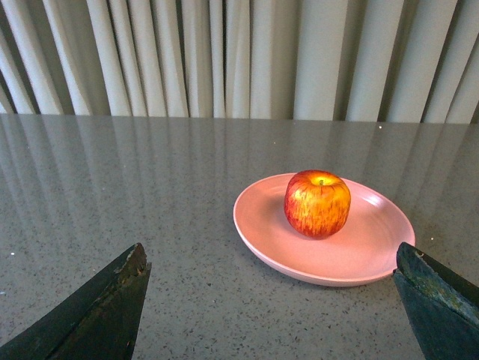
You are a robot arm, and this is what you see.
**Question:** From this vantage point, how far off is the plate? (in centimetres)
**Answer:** approx. 34.0 cm

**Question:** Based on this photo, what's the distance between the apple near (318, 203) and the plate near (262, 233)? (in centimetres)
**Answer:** approx. 7.6 cm

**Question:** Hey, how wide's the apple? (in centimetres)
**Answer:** approx. 6.7 cm

